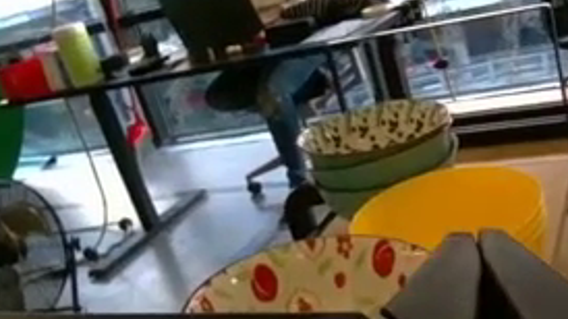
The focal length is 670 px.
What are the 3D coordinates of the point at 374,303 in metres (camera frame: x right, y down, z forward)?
(0.048, 0.076, 0.354)

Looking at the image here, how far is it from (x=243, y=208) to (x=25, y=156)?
167.0 centimetres

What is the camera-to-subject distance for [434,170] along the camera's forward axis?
448 millimetres

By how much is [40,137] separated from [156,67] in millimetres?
1832

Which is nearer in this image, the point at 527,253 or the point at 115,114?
the point at 527,253

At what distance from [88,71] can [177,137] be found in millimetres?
1399

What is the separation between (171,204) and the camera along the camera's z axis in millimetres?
3336

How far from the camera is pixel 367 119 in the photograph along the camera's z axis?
54.1 centimetres

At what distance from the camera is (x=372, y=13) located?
2.221 metres

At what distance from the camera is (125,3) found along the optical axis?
3.866m

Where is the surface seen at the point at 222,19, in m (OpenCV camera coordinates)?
(-0.196, -0.474, 2.340)

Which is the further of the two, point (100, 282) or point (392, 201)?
point (100, 282)

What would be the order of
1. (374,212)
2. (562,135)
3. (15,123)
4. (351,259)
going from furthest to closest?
(15,123)
(562,135)
(374,212)
(351,259)

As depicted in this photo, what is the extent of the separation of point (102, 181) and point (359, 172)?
340.1 cm

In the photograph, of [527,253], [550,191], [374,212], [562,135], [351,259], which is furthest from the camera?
[562,135]

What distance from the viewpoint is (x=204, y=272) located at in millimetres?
2564

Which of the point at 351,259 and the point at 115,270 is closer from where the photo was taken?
the point at 351,259

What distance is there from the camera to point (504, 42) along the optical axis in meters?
3.040

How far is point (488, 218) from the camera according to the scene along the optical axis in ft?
1.377

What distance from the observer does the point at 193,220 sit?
3.086 m

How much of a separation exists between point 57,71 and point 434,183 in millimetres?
2322

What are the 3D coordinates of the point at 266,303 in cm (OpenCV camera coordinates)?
(-0.8, 7.5, 36.0)

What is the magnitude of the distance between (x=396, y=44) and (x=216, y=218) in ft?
3.967
